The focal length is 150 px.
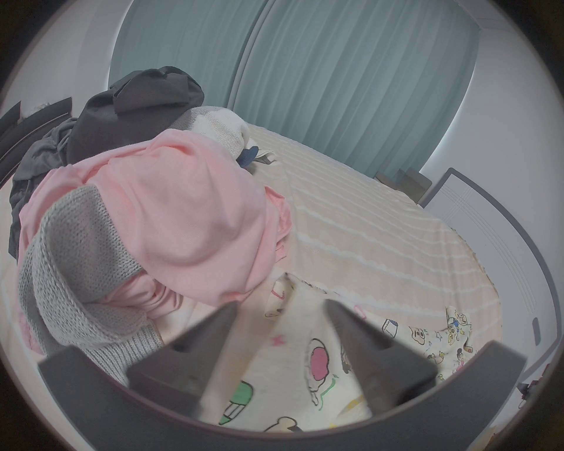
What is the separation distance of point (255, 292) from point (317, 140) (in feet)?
4.00

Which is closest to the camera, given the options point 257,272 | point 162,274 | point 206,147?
point 162,274

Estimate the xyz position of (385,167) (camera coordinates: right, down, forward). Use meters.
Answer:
(0.981, -0.541, 1.198)

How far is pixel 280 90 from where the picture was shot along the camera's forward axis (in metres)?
0.85

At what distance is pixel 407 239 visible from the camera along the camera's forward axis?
0.40m

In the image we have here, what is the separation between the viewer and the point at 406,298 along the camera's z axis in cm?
20.5

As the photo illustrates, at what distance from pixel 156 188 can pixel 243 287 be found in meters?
0.09

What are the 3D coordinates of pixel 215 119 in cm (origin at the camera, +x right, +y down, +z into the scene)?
(-9.2, -15.0, 17.8)

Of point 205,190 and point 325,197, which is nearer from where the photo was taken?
point 205,190

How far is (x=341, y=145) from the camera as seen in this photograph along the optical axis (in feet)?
3.52

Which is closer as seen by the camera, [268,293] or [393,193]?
[268,293]

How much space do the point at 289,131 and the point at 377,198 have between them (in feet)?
2.73

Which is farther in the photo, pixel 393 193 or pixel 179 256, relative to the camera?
pixel 393 193

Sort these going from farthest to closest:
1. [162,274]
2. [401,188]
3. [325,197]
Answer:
1. [401,188]
2. [325,197]
3. [162,274]

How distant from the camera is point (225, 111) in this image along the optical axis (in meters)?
0.19

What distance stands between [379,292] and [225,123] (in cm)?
34.1

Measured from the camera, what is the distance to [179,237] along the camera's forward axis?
0.253 feet

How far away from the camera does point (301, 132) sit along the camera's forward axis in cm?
104.3

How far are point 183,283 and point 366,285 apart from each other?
0.23 meters

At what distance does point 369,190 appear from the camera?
63.0 cm

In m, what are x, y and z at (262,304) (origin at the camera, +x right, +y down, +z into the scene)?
(-0.018, 0.076, 0.135)

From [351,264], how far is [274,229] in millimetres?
148

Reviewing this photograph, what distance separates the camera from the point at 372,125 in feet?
3.05
